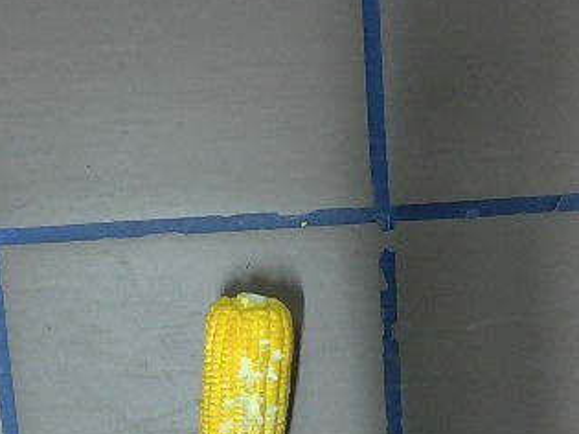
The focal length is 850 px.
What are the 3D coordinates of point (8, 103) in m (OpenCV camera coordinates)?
(-0.163, -0.065, 0.495)

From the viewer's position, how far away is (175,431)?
1.728 feet

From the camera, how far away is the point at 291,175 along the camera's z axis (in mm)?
498

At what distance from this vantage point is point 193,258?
0.508 metres

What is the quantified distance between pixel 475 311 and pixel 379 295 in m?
0.058

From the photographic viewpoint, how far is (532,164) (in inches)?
19.41

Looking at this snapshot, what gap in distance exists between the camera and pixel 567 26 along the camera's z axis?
1.575ft

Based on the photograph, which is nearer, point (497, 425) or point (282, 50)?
point (282, 50)

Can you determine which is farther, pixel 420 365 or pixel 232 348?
pixel 420 365

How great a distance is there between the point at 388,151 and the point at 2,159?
226 millimetres

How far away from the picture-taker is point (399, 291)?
0.508 metres

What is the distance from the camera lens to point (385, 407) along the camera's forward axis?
0.521 meters

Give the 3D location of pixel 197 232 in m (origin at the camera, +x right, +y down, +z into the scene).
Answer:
(-0.054, 0.009, 0.505)

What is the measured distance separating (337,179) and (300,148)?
2.8 centimetres

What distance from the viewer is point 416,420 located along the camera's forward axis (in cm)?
52.1

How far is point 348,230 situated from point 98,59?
17.5 centimetres

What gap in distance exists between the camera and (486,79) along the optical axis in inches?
19.13

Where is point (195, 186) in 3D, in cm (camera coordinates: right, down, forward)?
(-5.5, -1.8, 50.0)

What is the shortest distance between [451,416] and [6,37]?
1.135ft

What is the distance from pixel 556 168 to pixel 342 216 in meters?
0.127
